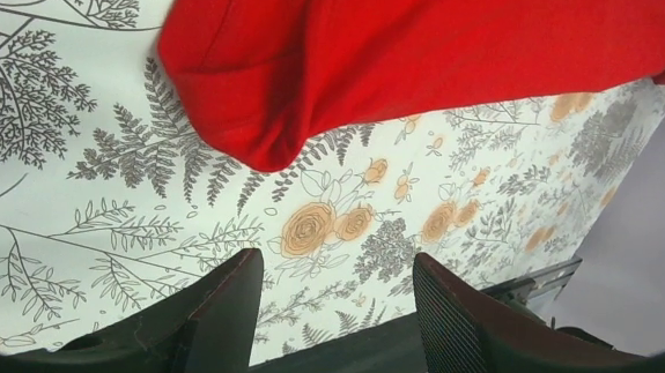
Query: Sliding the camera sideways to centre the floral table cloth @ (109, 208), which way should it move, left or right?
Options: left | right
Result: left
Query: In which direction, left or right, would the floral table cloth @ (109, 208) travel across the frame if it were taken away from the middle?
Options: left | right
Result: left
